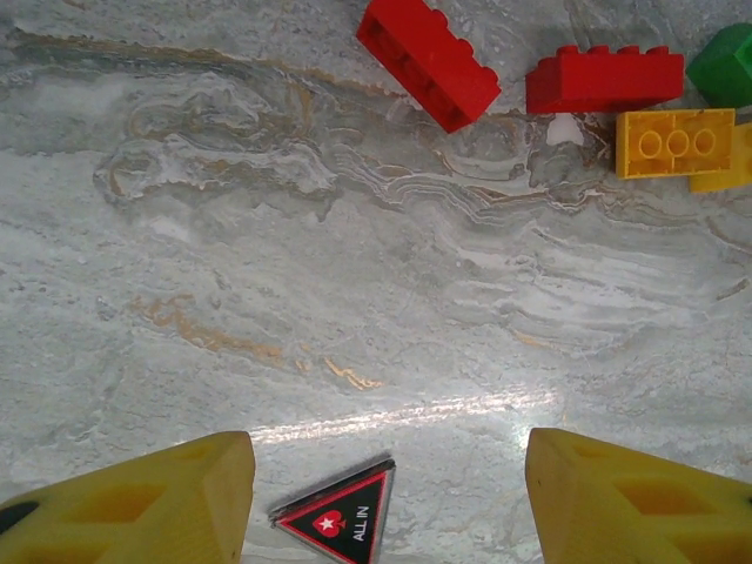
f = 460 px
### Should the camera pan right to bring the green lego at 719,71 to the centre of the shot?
yes

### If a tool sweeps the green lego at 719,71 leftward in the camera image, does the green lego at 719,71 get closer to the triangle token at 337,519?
yes

